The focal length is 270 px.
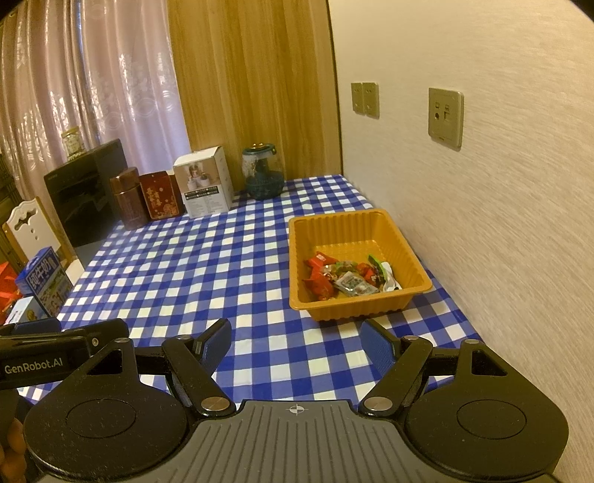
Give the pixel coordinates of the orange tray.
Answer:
[351,221]

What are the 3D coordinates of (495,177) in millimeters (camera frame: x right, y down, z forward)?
(255, -102, 278)

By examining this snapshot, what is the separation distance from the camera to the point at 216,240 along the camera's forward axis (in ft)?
2.252

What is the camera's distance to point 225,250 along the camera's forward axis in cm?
64.1

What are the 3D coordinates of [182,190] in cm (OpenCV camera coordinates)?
(-33.8, -19.8, 76.1)

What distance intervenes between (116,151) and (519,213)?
4.490 feet

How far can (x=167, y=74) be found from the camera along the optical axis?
4.123ft

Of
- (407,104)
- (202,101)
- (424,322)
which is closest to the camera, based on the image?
(424,322)

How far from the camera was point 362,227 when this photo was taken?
0.588 m

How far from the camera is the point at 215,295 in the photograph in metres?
0.515

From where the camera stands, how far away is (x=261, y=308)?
1.555 ft

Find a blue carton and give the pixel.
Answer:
(46, 282)

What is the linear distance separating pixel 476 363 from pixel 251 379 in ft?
1.109

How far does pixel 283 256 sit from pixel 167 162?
1428 mm

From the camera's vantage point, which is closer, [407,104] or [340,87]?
[407,104]

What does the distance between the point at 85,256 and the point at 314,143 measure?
1112 mm

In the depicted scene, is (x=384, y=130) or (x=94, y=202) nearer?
(x=384, y=130)

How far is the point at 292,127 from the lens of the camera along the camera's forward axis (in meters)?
0.836

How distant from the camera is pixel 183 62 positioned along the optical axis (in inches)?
25.56
